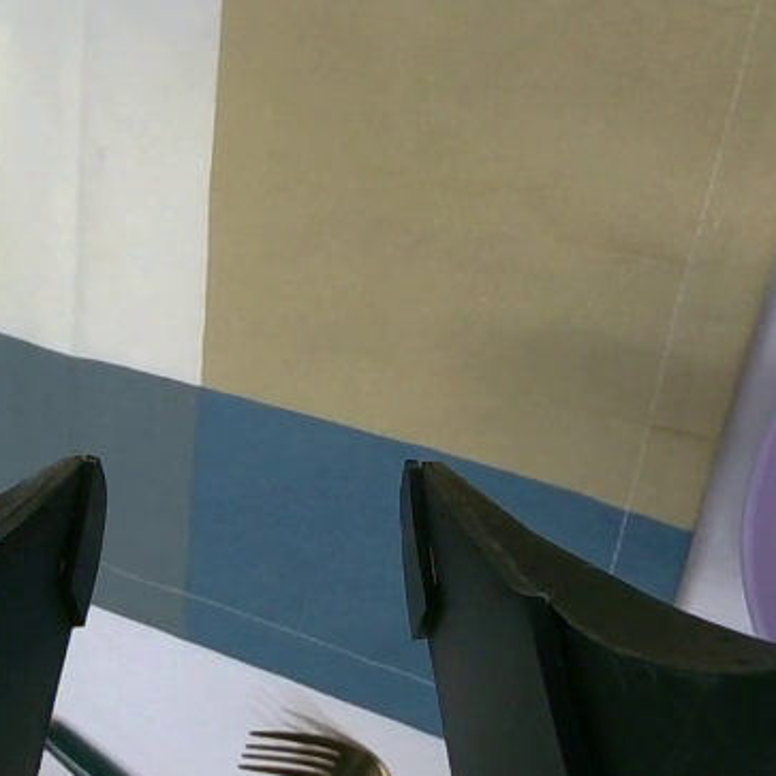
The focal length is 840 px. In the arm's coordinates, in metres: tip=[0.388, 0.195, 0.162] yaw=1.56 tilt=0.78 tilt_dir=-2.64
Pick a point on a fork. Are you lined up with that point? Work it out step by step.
Fork: pixel (336, 762)
Going straight down, the gripper lands at: (456, 350)
Gap right in the picture ≈ -0.041 m
Gap up in the picture ≈ -0.169 m
Picture right, in the arm's axes = (cos(yaw), sin(yaw)) = (cos(1.56), sin(1.56)) = (0.011, 1.000)
Picture up, in the arm's axes = (-sin(yaw), cos(yaw)) = (-1.000, 0.011)
Move = gap right × picture right + gap up × picture up = -0.041 × (0.011, 1.000) + (-0.169) × (-1.000, 0.011) = (0.169, -0.043) m
Target = tip + move = (0.388, 0.195) + (0.169, -0.043) = (0.557, 0.152) m
Distance to move = √(0.169² + (-0.043)²) = 0.174 m
Lined up (within 0.02 m)? 0.174 ≥ 0.02, so no
